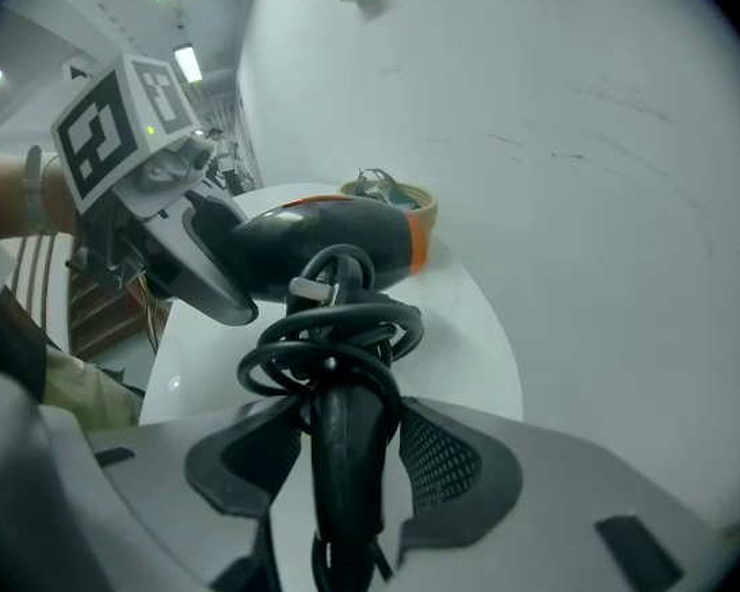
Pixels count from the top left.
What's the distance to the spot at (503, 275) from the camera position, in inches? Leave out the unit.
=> 13.5
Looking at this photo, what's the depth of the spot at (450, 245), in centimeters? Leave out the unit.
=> 43.2
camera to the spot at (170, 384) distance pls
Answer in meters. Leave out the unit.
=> 0.162
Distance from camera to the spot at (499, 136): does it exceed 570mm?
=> no
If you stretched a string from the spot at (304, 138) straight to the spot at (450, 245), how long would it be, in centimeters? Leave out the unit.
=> 98.9
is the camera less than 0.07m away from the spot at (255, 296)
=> no
